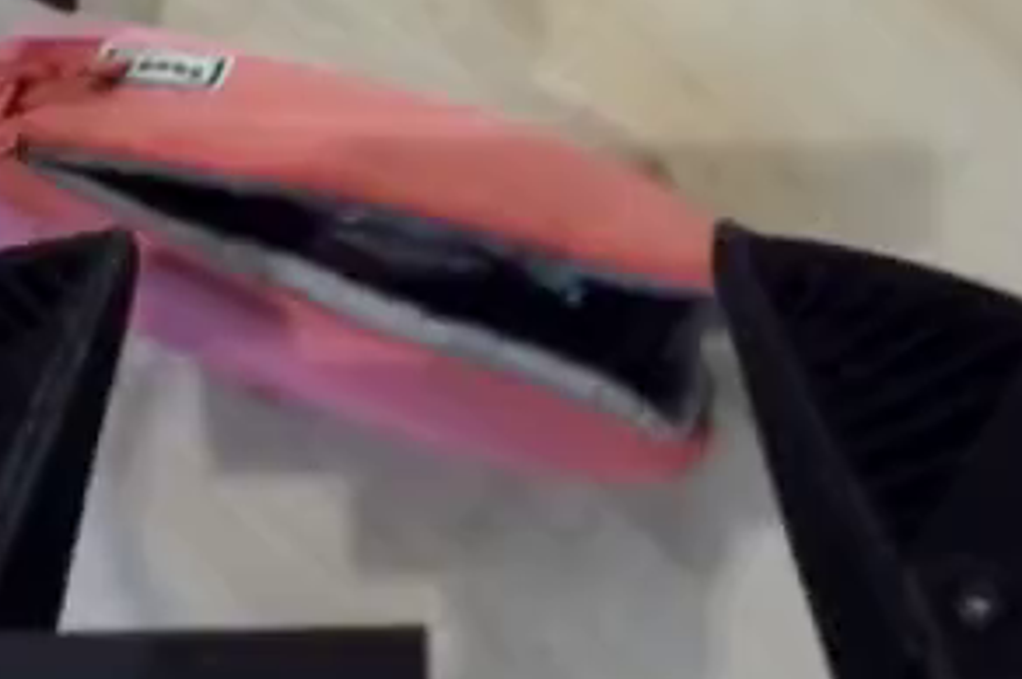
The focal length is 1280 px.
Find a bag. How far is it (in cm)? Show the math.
Position in the image: (435, 274)
Opposite edges: (265, 385), (356, 80)
Apparent size = √((356 - 265)² + (385 - 80)²) = 318 px
True size ≈ 8.1 cm
Depth = focal length · true size / apparent size = 1280 · 8.1 / 318 = 32.6 cm
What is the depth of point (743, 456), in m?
0.383
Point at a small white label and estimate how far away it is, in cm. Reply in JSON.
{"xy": [162, 68], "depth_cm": 32.3}
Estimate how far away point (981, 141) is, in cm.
38.7
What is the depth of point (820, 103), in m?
0.387
